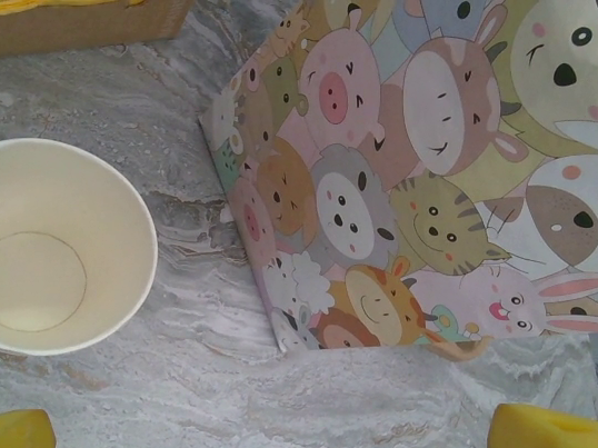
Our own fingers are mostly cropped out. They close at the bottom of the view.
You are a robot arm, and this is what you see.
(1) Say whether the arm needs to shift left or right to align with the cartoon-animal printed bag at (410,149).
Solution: Right.
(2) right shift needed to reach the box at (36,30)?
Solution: No.
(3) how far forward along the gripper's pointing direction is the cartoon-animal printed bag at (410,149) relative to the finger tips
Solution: 12.9 centimeters.
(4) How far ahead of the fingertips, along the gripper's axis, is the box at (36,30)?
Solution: 24.6 centimeters.
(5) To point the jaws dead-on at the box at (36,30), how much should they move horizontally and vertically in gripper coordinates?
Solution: Left 15.0 centimeters and up 9.0 centimeters.
